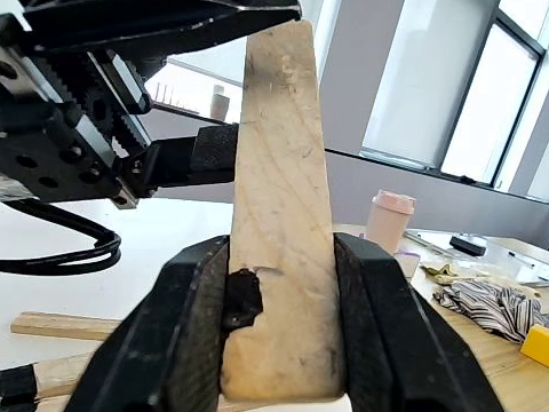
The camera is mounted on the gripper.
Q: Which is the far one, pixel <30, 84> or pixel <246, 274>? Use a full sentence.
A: Measured from the camera, the farther of pixel <30, 84> and pixel <246, 274> is pixel <30, 84>.
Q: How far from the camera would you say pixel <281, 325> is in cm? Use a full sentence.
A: The scene depth at pixel <281, 325> is 8 centimetres.
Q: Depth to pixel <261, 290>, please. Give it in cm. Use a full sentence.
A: The range from the camera to pixel <261, 290> is 8 centimetres.
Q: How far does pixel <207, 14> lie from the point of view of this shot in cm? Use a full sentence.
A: The camera is separated from pixel <207, 14> by 12 centimetres.
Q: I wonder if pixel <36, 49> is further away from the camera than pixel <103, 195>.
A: No.
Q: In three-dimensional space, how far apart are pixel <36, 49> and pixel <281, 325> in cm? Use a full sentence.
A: The distance of pixel <36, 49> from pixel <281, 325> is about 13 centimetres.
